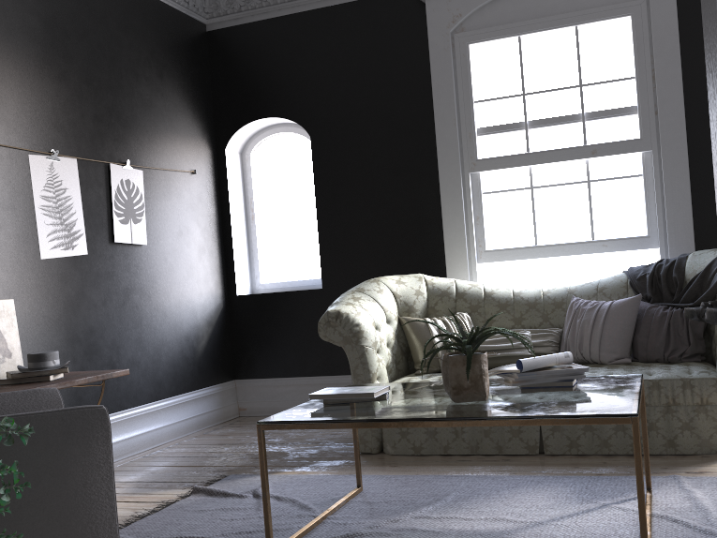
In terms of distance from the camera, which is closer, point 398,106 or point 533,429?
point 533,429

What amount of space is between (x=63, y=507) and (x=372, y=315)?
11.4 feet

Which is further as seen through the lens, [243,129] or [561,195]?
[243,129]

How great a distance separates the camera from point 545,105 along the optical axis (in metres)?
6.43

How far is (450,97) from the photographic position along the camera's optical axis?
261 inches

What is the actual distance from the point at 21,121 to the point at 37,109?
19 centimetres

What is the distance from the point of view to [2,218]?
4943 millimetres

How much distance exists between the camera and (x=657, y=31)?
6.11 m

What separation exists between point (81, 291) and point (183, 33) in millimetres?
2690

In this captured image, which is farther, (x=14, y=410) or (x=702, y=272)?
(x=702, y=272)

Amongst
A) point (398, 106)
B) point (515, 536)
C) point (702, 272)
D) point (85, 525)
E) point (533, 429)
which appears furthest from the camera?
point (398, 106)

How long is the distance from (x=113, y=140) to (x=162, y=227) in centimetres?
82

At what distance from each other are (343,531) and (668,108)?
4.11 m

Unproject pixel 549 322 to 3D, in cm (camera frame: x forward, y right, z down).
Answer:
(581, 134, 38)

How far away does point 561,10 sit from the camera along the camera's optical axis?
20.9 ft

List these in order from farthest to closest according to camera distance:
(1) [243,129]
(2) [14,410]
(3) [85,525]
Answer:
(1) [243,129], (2) [14,410], (3) [85,525]

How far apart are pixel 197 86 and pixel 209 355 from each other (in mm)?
2336

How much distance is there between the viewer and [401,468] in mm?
4797

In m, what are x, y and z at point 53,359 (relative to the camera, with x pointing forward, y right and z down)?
(4.30, -1.59, 0.47)

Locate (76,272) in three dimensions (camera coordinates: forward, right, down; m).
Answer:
(5.53, -1.88, 0.02)

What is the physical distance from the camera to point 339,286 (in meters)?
7.10

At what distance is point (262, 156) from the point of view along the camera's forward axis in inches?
304

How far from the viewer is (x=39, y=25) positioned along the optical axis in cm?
541
